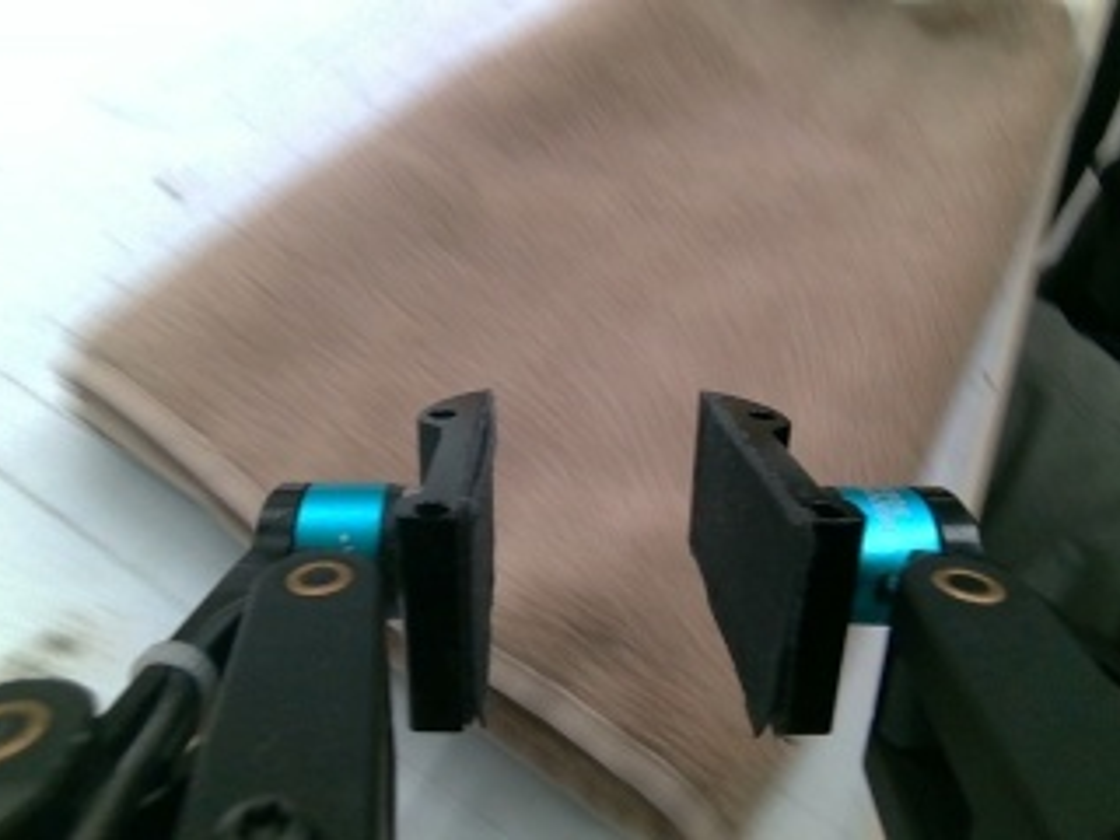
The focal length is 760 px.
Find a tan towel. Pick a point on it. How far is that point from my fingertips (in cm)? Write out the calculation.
Where the fingertips would meet: at (586, 470), depth ~ 11.4 cm
Tan towel: at (705, 197), depth ~ 27.0 cm
Ahead = object depth - fingertip depth = 27.0 - 11.4 = 15.6 cm
Right of the fingertips ~ 5.5 cm
Down from the fingertips ~ -8.7 cm
Straight-line distance = sqrt(ahead**2 + right**2 + down**2) = sqrt(15.6**2 + 5.5**2 + (-8.7)**2) = 18.7 cm
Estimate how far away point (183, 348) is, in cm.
18.8
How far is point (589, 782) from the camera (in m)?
0.159
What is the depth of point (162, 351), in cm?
18.6
